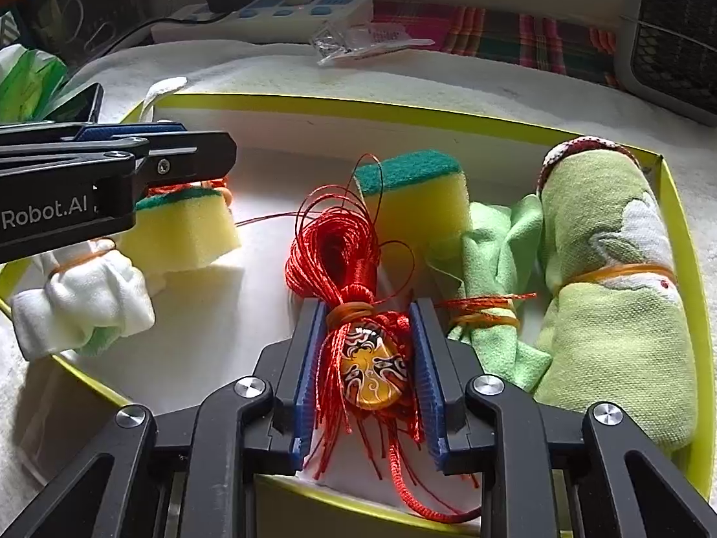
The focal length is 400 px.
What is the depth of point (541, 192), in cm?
14.0
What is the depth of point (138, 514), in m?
0.044
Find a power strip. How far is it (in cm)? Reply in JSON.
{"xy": [267, 19], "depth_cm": 33.6}
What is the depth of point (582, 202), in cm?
11.3
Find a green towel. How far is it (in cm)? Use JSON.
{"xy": [616, 338], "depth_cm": 8.6}
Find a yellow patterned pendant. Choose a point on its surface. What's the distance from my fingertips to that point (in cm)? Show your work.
Where the fingertips would meet: pixel (367, 320), depth ≈ 12.9 cm
Yellow patterned pendant: pixel (375, 379), depth ≈ 10.2 cm
Forward = object depth - fingertip depth = 10.2 - 12.9 = -2.7 cm
Right of the fingertips ≈ 0.2 cm
Down from the fingertips ≈ 1.0 cm
Straight-line distance = sqrt(forward^2 + right^2 + down^2) = sqrt((-2.7)^2 + 0.2^2 + 1.0^2) = 2.9 cm
